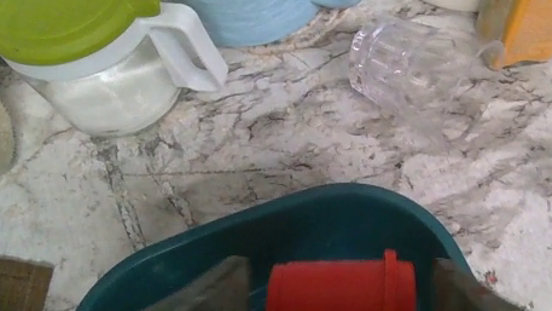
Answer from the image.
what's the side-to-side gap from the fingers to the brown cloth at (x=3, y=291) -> Left: 17.9 cm
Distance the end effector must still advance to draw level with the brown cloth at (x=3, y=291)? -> 4.7 cm
